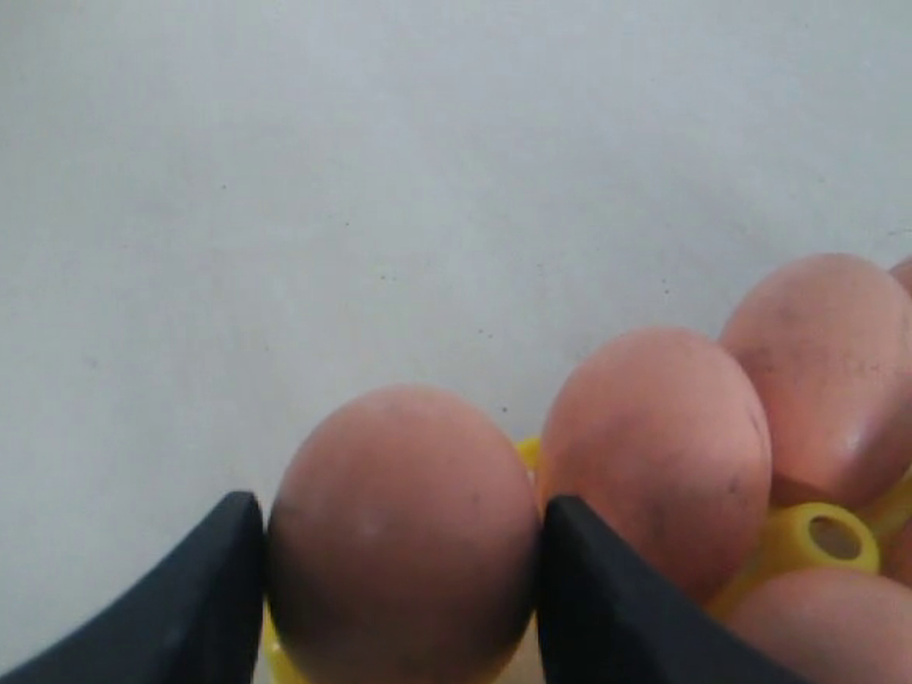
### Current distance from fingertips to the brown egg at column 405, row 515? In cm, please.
The fingertips are 2.2 cm from the brown egg at column 405, row 515.

